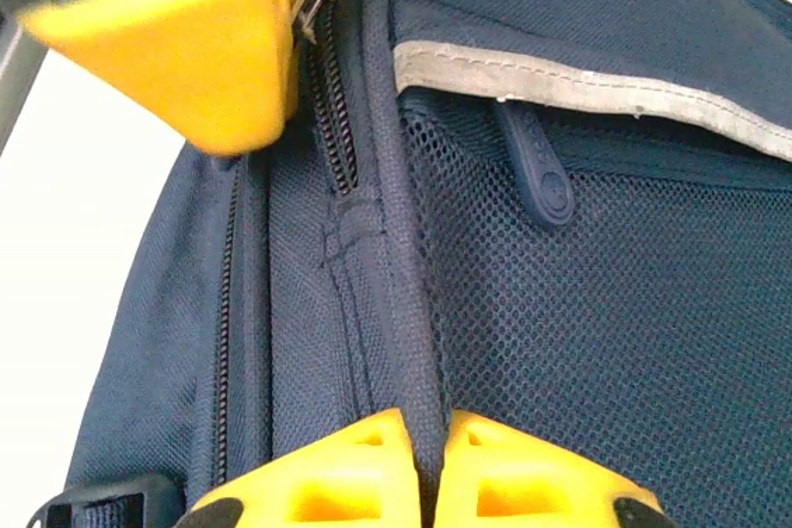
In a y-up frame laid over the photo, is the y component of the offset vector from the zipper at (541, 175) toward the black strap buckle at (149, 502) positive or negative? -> negative
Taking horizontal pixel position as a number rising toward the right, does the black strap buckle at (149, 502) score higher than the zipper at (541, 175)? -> no
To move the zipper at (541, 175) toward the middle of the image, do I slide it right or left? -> left
